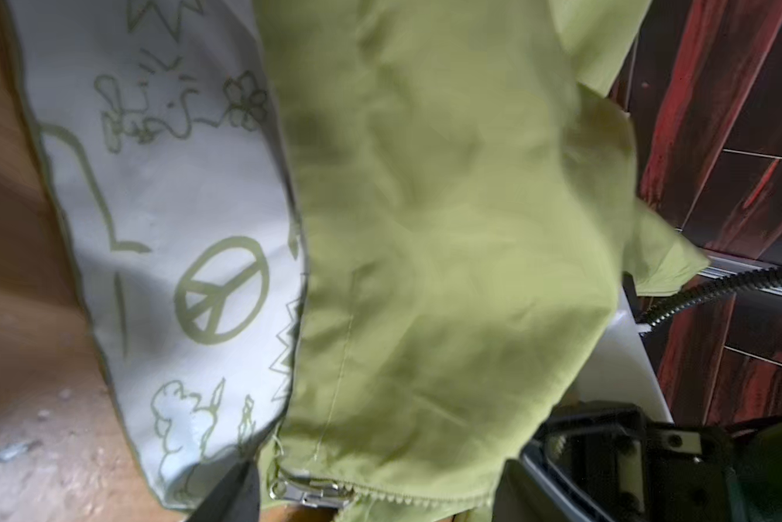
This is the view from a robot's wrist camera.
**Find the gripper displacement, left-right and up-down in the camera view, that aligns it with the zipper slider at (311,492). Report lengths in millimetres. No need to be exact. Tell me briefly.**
Roughly 24 mm to the left and 61 mm down.

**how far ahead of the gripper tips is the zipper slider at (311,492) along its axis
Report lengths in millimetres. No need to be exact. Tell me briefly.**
Estimated 42 mm.

